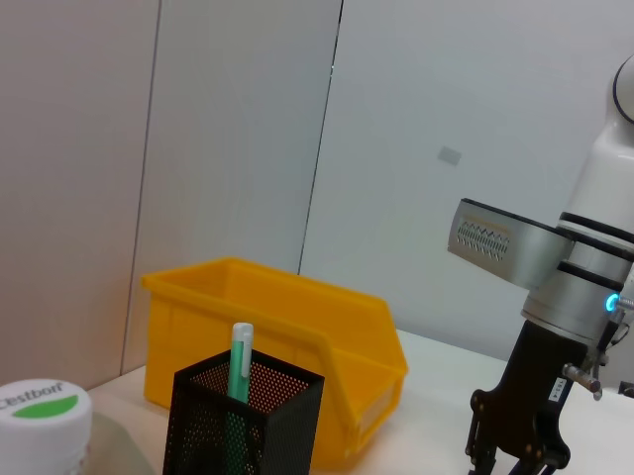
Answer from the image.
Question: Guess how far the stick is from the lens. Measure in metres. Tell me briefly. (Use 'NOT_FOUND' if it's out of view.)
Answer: 0.416 metres from the camera.

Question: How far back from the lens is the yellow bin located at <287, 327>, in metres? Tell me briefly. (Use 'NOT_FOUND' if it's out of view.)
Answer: The depth is 0.473 metres.

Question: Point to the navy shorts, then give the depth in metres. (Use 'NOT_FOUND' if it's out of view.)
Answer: NOT_FOUND

